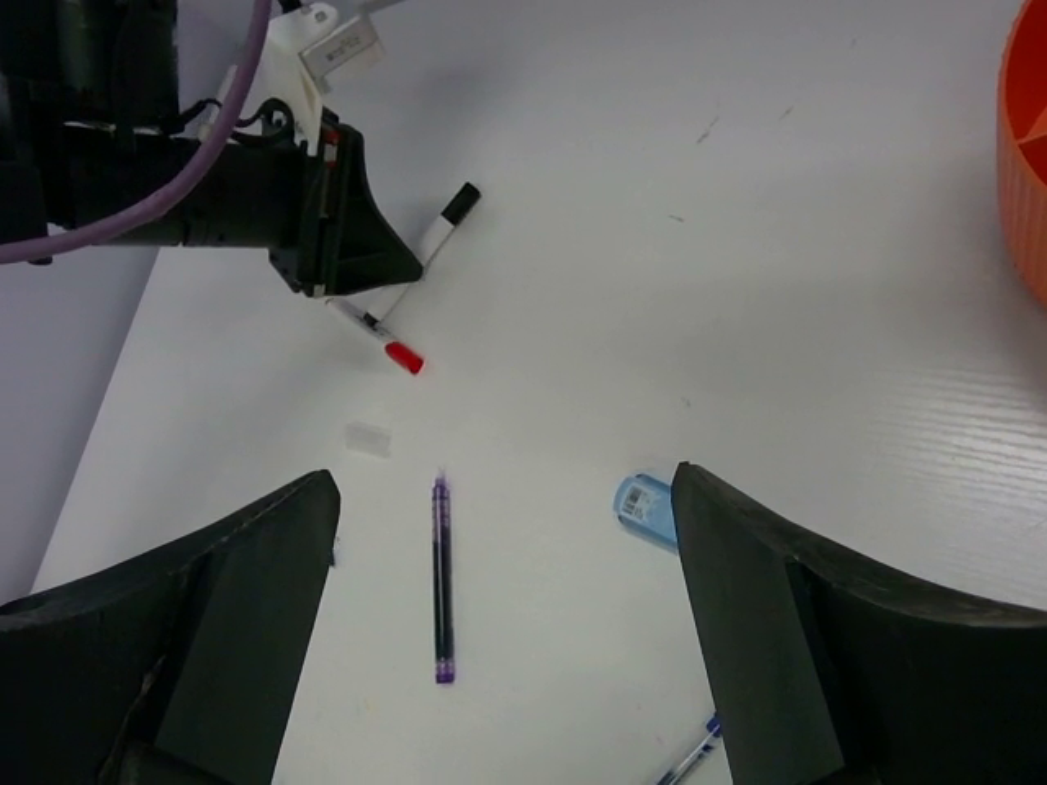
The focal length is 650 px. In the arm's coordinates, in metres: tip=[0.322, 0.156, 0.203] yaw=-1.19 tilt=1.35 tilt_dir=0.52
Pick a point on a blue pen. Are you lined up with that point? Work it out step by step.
Blue pen: pixel (707, 744)
Where the gripper would land, going straight down: (740, 580)
Error right in the picture ≈ -0.024 m
Error up in the picture ≈ -0.064 m
Picture right, in the arm's axes = (cos(yaw), sin(yaw)) = (cos(-1.19), sin(-1.19)) = (0.372, -0.928)
Picture up, in the arm's axes = (-sin(yaw), cos(yaw)) = (0.928, 0.372)
Move = error right × picture right + error up × picture up = -0.024 × (0.372, -0.928) + (-0.064) × (0.928, 0.372) = (-0.068, -0.002) m
Goal = tip + move = (0.322, 0.156) + (-0.068, -0.002) = (0.254, 0.154) m
Length of the move = √((-0.068)² + (-0.002)²) = 0.068 m
Lined up (within 0.02 m)? 0.068 ≥ 0.02, so no
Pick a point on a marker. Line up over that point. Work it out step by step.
Marker: pixel (398, 350)
Where the gripper would land, going straight down: (740, 580)
Error right in the picture ≈ -0.201 m
Error up in the picture ≈ 0.170 m
Picture right, in the arm's axes = (cos(yaw), sin(yaw)) = (cos(-1.19), sin(-1.19)) = (0.372, -0.928)
Picture up, in the arm's axes = (-sin(yaw), cos(yaw)) = (0.928, 0.372)
Move = error right × picture right + error up × picture up = -0.201 × (0.372, -0.928) + 0.170 × (0.928, 0.372) = (0.083, 0.250) m
Goal = tip + move = (0.322, 0.156) + (0.083, 0.250) = (0.405, 0.406) m
Length of the move = √(0.083² + 0.250²) = 0.263 m
Lined up to begin with (within 0.02 m)? 0.263 ≥ 0.02, so no
